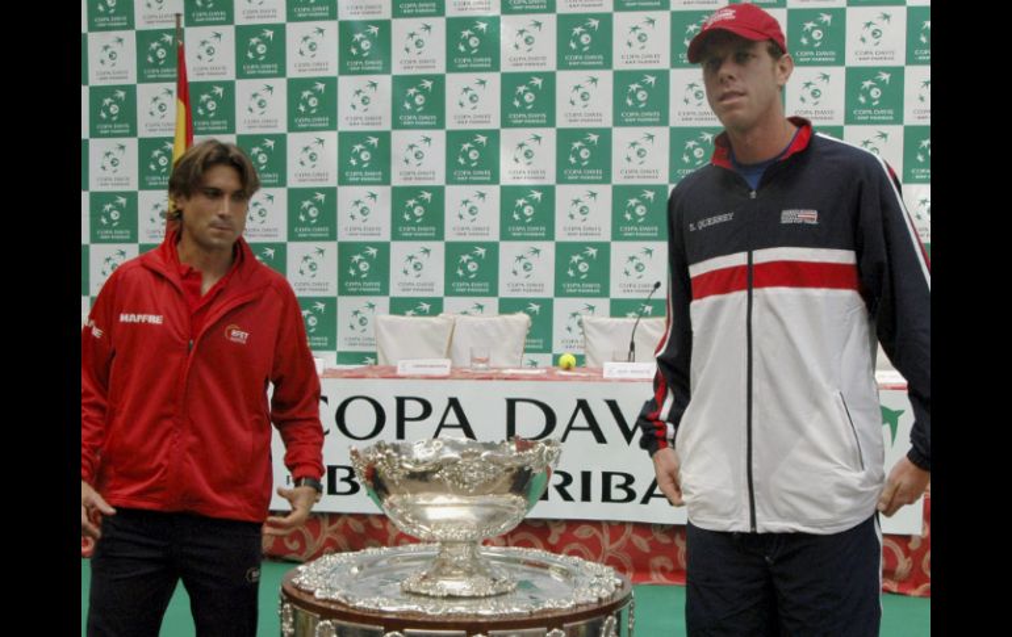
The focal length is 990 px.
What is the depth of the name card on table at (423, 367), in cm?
378.1
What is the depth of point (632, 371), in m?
3.65
